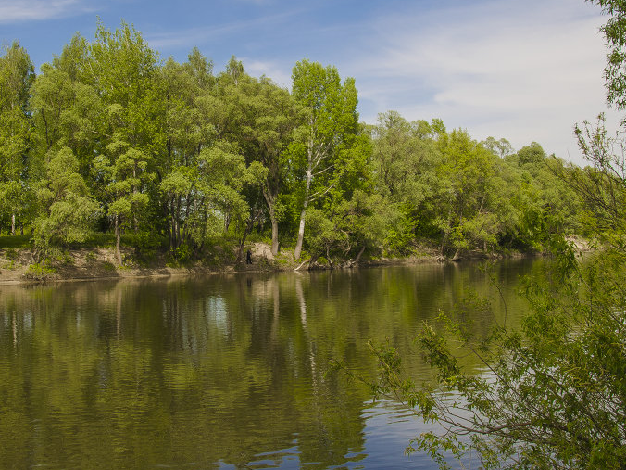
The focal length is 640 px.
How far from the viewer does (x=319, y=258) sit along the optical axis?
68.8 metres

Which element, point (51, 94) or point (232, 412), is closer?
point (232, 412)

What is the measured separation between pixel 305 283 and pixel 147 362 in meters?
30.5

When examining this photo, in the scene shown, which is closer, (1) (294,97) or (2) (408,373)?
(2) (408,373)

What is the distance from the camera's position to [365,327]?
26503mm

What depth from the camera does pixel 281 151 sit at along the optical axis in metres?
67.5

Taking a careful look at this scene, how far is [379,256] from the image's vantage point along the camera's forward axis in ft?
247

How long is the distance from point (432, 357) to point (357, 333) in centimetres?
1700

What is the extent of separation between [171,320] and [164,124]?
113 feet

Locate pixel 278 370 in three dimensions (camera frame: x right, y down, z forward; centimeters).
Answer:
(-107, 403, 1928)

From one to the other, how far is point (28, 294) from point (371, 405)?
34593 millimetres

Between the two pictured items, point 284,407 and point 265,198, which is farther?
point 265,198

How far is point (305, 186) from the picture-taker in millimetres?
68056

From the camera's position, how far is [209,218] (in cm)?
5972

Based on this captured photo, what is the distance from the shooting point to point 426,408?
7.81 m

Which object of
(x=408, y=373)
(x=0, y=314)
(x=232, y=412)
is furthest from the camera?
(x=0, y=314)

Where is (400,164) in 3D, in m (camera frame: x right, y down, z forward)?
(10.40, -8.53, 76.93)

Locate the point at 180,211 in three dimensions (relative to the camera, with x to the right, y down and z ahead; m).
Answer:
(-13.57, -2.38, 63.83)

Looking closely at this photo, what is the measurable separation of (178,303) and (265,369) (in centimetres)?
1898

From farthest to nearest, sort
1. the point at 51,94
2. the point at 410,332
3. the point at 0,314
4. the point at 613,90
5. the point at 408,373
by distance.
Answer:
the point at 51,94
the point at 0,314
the point at 410,332
the point at 408,373
the point at 613,90

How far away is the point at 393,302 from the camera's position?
35.4 meters

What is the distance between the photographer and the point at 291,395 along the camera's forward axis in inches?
655

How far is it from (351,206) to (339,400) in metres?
51.5
